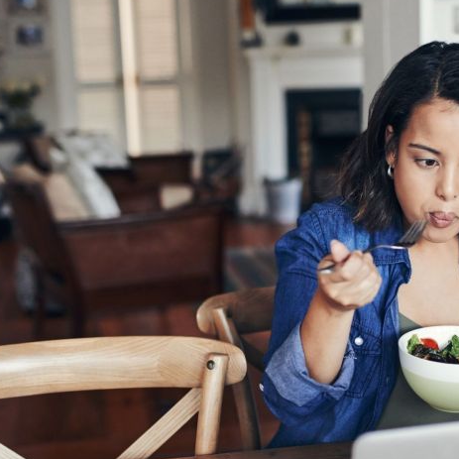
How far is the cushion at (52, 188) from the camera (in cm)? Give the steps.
Opposite edges: (24, 163), (84, 219)
Actual size ≈ 36.8 cm
Apparent size = √((84 - 24)² + (219 - 163)²) = 82 px
Focal length ≈ 860 px
Depth = focal length · actual size / apparent size = 860 · 36.8 / 82 = 386.0 cm
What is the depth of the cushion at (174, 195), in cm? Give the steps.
Opposite edges: (160, 196), (193, 196)
Actual size ≈ 23.3 cm
Apparent size = 193 - 160 = 33 px
Depth = focal length · actual size / apparent size = 860 · 23.3 / 33 = 607.2 cm
